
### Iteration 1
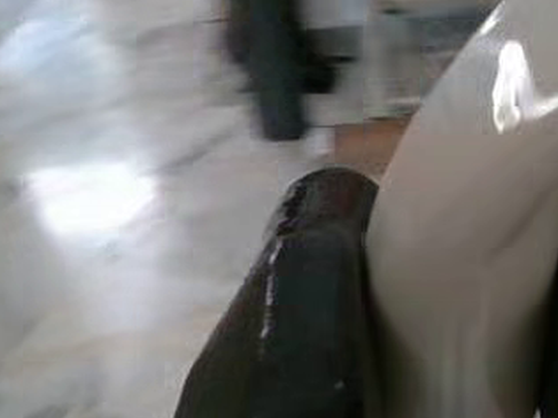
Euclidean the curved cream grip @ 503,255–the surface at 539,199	0.6 cm

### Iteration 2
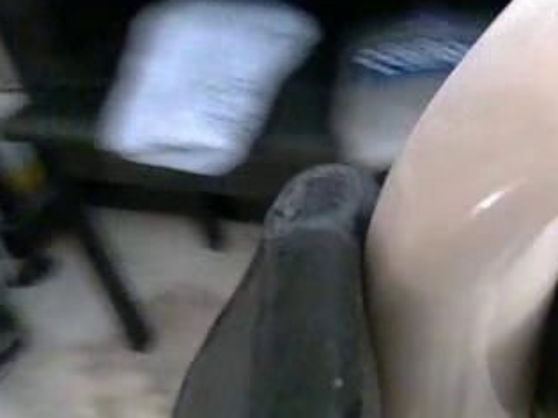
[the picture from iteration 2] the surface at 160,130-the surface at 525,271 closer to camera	The surface at 525,271
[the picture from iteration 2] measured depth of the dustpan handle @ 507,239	6.1 cm
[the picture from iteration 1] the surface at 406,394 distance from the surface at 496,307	1.6 cm
